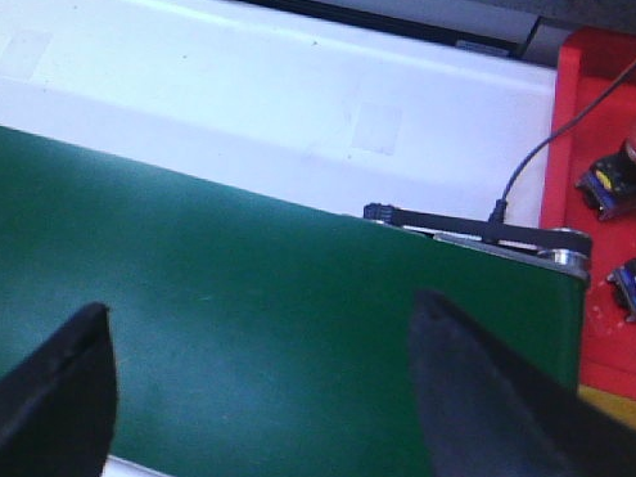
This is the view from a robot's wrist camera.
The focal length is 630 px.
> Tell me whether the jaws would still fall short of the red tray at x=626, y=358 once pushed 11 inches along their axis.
No.
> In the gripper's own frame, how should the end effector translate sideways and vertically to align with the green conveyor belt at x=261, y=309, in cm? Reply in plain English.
The alignment correction needed for the green conveyor belt at x=261, y=309 in the end effector's frame is 0.1 centimetres to the right and 10.4 centimetres down.
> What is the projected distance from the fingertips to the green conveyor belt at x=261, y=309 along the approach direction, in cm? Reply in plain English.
Counting only the direction the gripper points, the green conveyor belt at x=261, y=309 is ahead of the jaw tips by 17.5 centimetres.
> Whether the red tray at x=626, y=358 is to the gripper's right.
Yes.
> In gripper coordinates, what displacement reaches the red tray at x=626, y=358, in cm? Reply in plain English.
Using the gripper's own axes, the move from the fingertips to the red tray at x=626, y=358 is 20.9 centimetres to the right, 15.4 centimetres down and 20.0 centimetres forward.
